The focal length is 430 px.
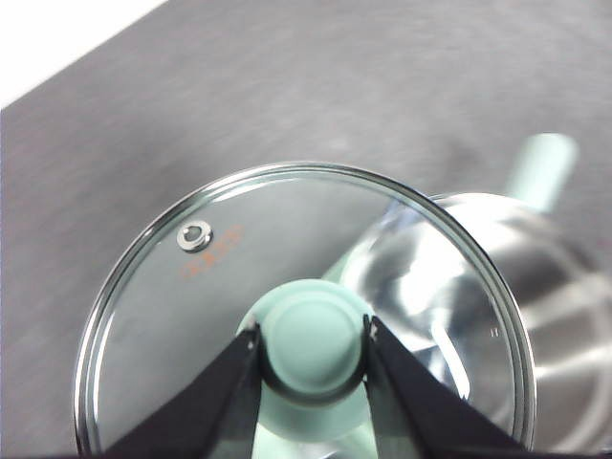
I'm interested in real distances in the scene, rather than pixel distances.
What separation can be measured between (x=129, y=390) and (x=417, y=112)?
402mm

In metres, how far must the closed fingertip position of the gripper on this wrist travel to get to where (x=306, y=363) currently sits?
0.015

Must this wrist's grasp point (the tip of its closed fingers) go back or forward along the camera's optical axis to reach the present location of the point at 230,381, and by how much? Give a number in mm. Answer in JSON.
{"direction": "back", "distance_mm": 34}

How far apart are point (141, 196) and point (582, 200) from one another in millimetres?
429

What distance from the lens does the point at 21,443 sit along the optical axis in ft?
1.100

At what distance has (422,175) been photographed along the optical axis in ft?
1.424

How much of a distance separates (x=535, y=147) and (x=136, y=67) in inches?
16.05

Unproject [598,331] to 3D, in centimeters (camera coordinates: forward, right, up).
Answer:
(24.3, 15.9, -5.7)

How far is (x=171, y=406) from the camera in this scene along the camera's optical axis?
0.261 ft

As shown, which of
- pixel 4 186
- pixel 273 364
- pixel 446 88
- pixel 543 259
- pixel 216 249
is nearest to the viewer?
pixel 273 364

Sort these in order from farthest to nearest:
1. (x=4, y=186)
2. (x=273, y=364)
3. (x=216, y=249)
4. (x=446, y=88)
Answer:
(x=446, y=88), (x=4, y=186), (x=216, y=249), (x=273, y=364)

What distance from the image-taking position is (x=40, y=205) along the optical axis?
0.413 metres

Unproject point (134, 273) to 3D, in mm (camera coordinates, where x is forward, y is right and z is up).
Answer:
(161, -66, -16)

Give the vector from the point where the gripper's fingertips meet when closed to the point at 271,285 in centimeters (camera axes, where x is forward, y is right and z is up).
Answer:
(4.4, -1.7, 0.8)

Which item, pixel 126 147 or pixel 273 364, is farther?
pixel 126 147

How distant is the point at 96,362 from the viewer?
149 millimetres

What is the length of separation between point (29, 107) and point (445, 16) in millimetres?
474

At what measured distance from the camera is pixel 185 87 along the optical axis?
18.49 inches

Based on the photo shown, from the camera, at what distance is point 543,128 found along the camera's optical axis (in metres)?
0.458

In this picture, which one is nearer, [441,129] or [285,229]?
[285,229]

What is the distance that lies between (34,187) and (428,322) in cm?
40.7

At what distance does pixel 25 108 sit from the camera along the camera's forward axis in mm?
455

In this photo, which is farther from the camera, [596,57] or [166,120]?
[596,57]

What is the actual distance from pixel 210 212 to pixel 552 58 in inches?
19.16

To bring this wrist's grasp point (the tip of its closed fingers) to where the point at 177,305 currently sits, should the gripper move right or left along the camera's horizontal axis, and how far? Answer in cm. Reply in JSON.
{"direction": "left", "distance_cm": 5.0}

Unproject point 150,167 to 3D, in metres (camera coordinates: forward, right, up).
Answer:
(0.431, -0.161, 0.061)

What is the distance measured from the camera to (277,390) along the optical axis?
11.0cm
